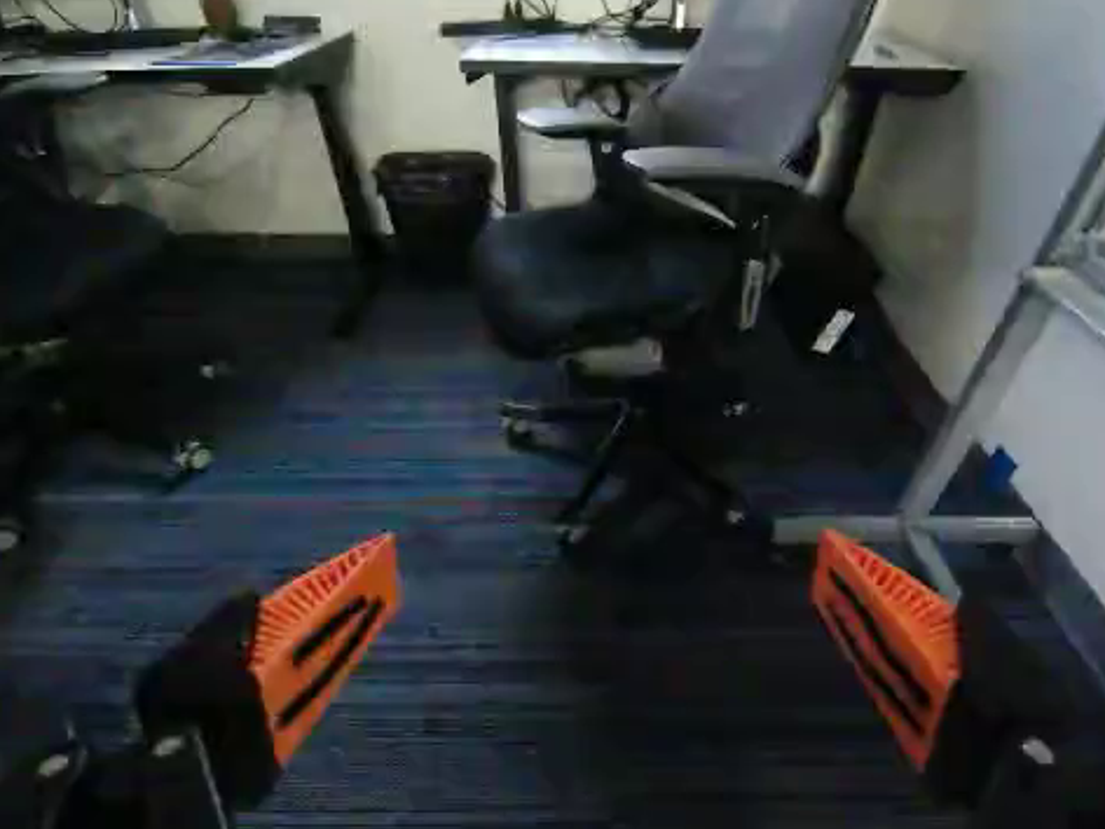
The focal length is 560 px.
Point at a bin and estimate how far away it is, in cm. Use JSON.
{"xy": [436, 207], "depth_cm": 185.5}
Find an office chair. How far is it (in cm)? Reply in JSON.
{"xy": [633, 256], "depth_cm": 100.8}
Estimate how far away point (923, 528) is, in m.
1.108
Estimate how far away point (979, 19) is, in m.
1.320
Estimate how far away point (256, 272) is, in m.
2.071
